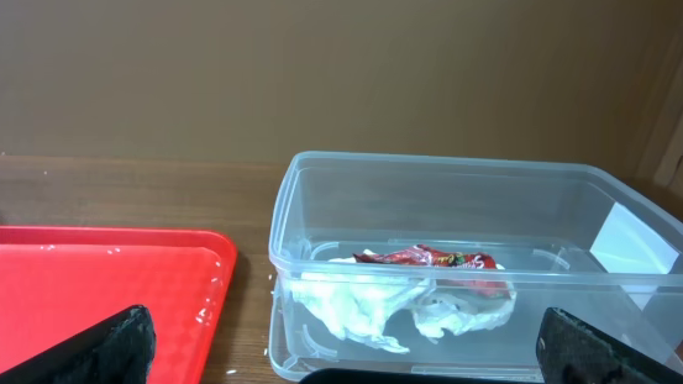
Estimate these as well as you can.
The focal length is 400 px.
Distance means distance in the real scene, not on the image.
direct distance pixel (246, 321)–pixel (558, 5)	21.5 in
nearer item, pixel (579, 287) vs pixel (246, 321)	pixel (579, 287)
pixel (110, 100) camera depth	22.7 in
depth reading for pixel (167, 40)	21.2 in
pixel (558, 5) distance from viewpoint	20.5 in
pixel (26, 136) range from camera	23.8 in
